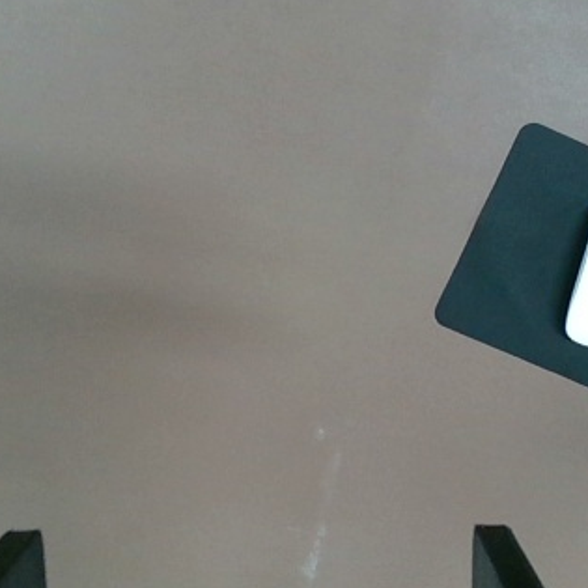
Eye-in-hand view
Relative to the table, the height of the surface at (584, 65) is 0.0 centimeters.
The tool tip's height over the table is 38.3 centimeters.
